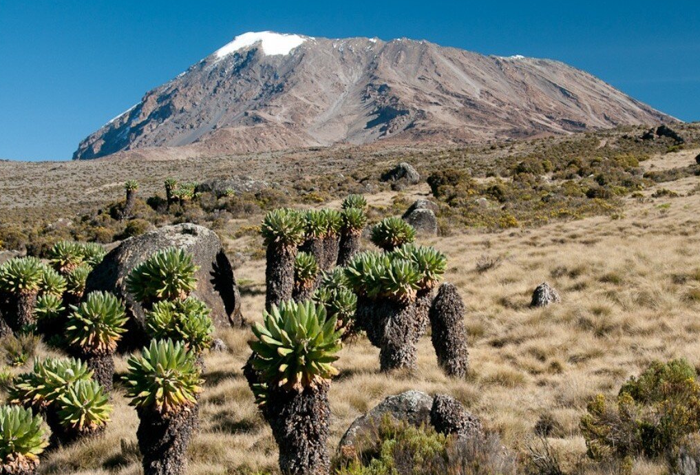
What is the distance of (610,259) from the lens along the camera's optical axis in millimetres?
15692

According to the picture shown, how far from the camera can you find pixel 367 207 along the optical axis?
1237 inches

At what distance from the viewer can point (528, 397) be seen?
8.13 meters

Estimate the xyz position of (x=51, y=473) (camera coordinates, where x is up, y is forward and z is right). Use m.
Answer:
(-3.64, 7.15, -4.61)

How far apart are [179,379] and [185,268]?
4.25 m

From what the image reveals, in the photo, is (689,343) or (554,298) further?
(554,298)

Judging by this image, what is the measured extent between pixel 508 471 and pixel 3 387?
10152 mm

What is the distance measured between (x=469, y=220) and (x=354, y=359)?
18068 millimetres

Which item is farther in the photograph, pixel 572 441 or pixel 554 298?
pixel 554 298

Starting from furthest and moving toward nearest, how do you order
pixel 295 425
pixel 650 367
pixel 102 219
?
pixel 102 219 → pixel 650 367 → pixel 295 425

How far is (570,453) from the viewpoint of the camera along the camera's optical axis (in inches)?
228

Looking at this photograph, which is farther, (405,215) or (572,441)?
(405,215)

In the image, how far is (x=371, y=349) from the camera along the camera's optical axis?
1191 cm

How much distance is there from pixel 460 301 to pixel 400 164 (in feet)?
118

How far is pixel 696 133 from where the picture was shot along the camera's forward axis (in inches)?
1972

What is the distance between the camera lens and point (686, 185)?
2927 cm

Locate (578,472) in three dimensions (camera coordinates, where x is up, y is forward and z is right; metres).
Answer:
(-2.60, 5.10, 2.53)

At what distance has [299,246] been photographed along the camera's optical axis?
51.9ft

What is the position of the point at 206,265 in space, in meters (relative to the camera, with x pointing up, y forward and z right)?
(-0.81, 13.46, -4.20)

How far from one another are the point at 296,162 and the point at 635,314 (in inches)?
2670

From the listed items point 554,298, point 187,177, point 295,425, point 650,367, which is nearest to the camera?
point 295,425

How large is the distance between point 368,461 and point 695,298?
10583 mm

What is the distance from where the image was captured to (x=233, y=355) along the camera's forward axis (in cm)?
1198
